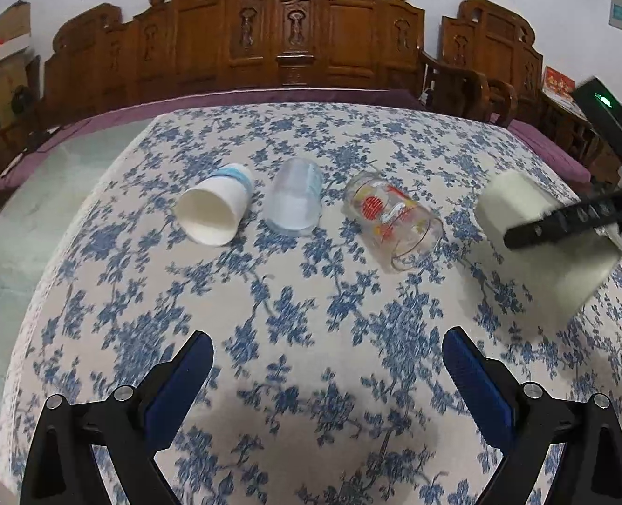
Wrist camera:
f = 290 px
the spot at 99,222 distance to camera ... 32.0 cm
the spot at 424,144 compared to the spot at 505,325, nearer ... the spot at 505,325
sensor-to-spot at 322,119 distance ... 54.9 cm
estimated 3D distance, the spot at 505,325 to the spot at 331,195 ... 25.8 cm
